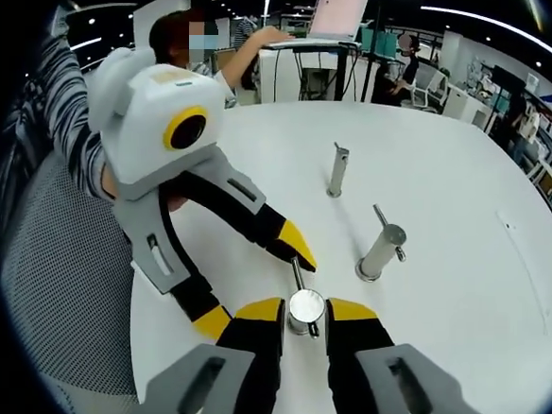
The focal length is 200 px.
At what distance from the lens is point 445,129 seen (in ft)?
1.353

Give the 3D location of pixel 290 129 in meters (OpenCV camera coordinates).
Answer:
(0.026, -0.145, 0.356)

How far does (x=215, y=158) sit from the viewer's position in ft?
0.474

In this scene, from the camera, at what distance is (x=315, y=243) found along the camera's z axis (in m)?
0.196

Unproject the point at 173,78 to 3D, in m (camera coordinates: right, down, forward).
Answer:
(-0.051, -0.062, 0.073)

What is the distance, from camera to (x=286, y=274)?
175 millimetres

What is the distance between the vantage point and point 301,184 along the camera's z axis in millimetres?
253

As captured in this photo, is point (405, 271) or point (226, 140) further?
point (226, 140)

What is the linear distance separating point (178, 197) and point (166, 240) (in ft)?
0.185

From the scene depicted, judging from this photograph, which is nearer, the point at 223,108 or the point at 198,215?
the point at 223,108

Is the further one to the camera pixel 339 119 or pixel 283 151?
pixel 339 119

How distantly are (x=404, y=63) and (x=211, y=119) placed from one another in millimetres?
1894

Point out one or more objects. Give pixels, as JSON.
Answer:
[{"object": "cotter pin", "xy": [295, 272]}, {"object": "laptop", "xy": [337, 13]}]

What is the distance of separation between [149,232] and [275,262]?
118 millimetres

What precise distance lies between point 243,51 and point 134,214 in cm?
51.2

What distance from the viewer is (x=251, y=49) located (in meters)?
0.402

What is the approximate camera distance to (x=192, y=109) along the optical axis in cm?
8.0

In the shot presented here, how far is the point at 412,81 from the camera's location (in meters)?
1.423
